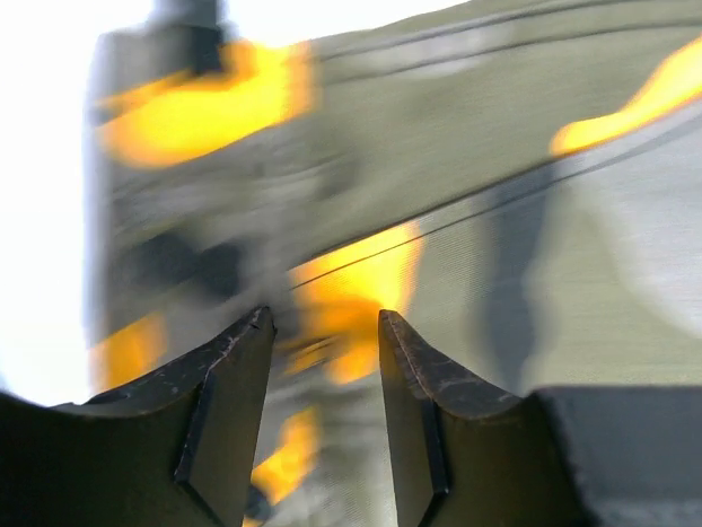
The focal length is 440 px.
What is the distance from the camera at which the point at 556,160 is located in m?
0.14

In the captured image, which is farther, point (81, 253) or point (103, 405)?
point (81, 253)

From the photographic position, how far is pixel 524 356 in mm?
160

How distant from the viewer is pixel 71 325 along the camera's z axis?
141mm

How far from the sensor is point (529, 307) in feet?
0.51

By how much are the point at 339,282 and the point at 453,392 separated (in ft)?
0.24

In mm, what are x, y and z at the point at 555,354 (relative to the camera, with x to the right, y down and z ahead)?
(77, 34, 161)

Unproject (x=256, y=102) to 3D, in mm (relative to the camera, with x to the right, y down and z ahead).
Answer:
(-27, -47, 124)

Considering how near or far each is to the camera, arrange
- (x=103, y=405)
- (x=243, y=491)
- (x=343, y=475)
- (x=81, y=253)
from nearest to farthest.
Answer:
(x=103, y=405)
(x=243, y=491)
(x=81, y=253)
(x=343, y=475)

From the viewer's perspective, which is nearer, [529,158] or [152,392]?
[152,392]

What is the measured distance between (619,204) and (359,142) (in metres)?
0.09

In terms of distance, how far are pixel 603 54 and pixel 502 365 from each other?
0.11 metres

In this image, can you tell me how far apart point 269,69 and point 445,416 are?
105 millimetres

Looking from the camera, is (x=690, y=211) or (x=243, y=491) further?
(x=690, y=211)

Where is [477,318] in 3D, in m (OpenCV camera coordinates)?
(0.046, 0.019, 0.154)

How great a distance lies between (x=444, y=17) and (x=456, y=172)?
44 mm

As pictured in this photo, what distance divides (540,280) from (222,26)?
12.8 centimetres

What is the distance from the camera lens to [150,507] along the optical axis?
0.06m

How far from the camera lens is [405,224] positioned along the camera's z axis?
0.462 ft

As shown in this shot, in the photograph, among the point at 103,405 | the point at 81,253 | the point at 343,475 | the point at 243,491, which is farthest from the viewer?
the point at 343,475

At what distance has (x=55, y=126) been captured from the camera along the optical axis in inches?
4.73

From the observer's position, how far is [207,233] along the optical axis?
0.14 m

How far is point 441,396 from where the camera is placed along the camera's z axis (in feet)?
0.24
